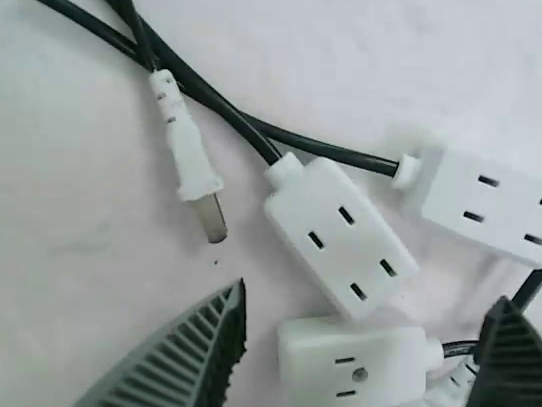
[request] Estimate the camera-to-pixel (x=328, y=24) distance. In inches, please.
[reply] 6.0
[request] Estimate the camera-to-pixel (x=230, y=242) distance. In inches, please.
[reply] 6.3
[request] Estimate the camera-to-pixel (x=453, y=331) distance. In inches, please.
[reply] 6.8
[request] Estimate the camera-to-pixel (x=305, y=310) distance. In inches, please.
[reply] 6.5
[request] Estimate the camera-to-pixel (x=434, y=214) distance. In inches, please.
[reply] 5.7
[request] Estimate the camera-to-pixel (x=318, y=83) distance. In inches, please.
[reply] 6.1
